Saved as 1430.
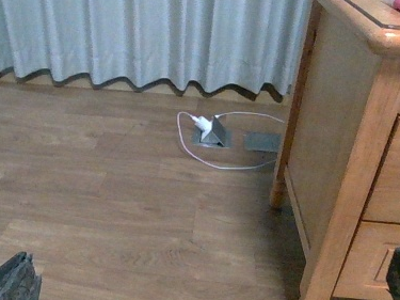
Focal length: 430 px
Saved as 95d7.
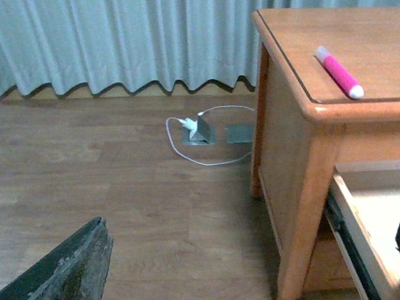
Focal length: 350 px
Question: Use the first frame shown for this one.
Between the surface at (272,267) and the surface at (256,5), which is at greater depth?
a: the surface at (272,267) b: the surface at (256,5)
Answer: b

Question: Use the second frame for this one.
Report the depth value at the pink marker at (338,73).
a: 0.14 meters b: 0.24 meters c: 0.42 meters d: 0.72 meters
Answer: c

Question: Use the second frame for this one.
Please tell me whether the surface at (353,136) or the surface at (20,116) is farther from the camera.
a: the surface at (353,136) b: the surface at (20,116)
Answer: b

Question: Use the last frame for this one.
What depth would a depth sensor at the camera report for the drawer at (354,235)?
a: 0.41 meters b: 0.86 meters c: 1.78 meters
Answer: a

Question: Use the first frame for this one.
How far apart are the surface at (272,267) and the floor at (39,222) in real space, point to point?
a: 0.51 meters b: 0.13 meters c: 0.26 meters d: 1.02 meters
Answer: a

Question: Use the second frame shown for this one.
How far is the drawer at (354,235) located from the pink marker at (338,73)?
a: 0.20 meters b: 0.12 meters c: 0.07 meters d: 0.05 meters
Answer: a

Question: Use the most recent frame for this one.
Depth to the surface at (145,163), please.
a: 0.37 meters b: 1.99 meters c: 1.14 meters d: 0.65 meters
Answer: c

